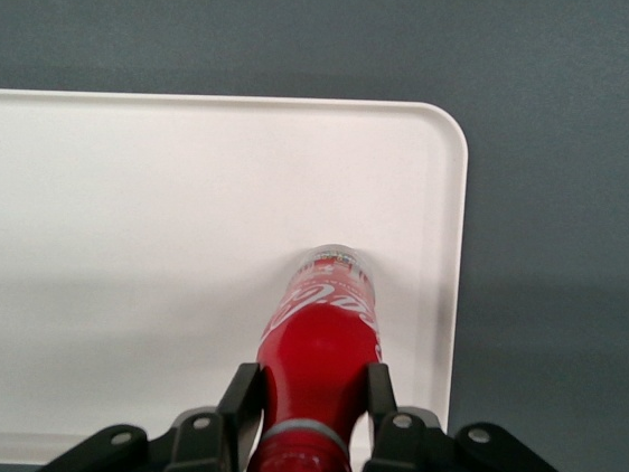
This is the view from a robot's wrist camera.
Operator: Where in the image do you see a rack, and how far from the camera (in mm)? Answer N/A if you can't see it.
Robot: N/A
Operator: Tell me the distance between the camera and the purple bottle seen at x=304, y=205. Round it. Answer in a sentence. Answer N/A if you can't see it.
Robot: N/A
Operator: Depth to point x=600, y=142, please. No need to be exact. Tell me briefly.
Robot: Estimated at 285 mm.
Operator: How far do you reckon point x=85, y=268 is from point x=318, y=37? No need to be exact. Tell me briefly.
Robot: Best guess: 230 mm.
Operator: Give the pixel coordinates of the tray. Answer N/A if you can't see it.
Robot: x=140, y=249
